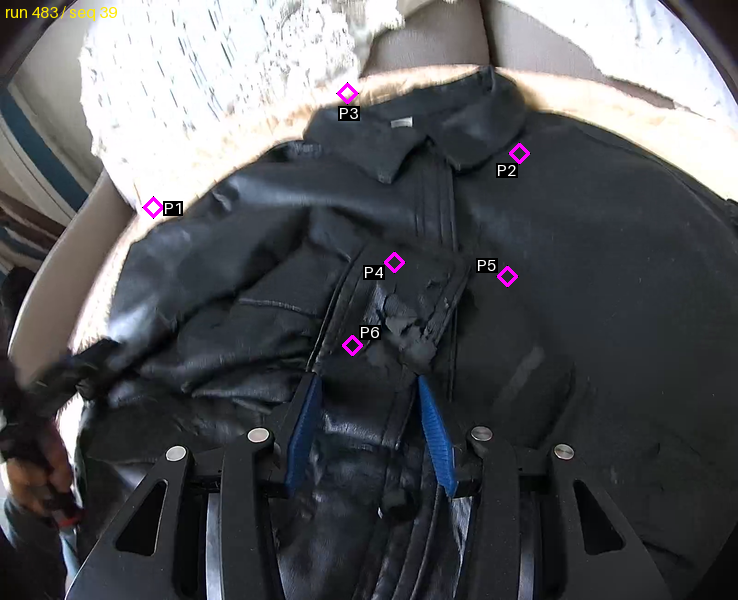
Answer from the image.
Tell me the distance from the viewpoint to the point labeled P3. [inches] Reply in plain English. The point labeled P3 sits about 8.4 inches away.
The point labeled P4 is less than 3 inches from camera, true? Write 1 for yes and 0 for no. 0
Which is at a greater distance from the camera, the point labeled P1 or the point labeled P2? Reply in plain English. The point labeled P1 is further.
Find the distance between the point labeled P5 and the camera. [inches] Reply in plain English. About 5.3 inches.
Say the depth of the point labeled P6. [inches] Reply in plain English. 5.3 inches or so.
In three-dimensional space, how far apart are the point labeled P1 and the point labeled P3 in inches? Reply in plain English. 13.0 inches or so.
